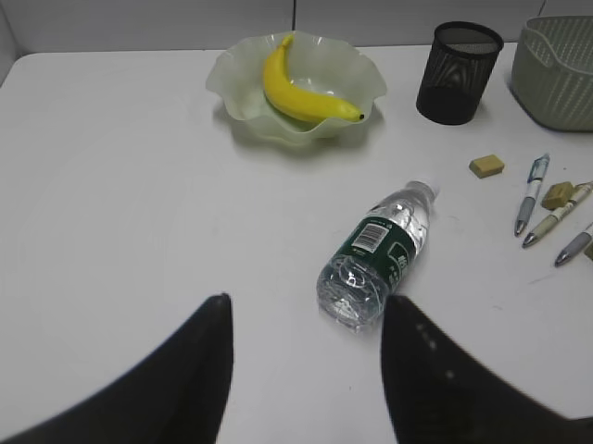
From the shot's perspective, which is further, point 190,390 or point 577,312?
point 577,312

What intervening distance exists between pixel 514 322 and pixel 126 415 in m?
0.397

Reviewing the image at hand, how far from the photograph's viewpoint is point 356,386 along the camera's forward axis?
1.149ft

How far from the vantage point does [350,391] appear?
1.138 ft

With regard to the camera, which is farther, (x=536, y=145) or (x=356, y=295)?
(x=536, y=145)

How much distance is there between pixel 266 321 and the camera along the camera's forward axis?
38.3cm

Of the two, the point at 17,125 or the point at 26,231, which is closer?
the point at 26,231

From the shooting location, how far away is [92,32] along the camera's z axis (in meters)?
0.639

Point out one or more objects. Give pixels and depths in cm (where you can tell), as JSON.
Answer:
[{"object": "pale-green wavy glass plate", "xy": [232, 80]}, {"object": "fallen clear plastic water bottle", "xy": [376, 254]}, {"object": "curved yellow banana", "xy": [297, 100], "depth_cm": 53.9}]

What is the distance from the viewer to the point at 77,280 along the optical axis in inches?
15.76

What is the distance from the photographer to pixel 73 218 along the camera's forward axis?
0.447 m

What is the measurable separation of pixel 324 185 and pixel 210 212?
12.6cm

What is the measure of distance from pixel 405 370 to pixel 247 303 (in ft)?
1.005

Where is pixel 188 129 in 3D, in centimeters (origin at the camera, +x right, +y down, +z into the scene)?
(-13.0, -9.0, 54.9)

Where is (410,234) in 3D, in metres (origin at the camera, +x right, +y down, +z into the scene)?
(0.098, 0.026, 0.396)

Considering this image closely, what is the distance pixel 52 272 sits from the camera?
1.329 feet

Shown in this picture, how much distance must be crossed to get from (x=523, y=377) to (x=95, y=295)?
356mm

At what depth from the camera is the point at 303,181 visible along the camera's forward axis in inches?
19.62
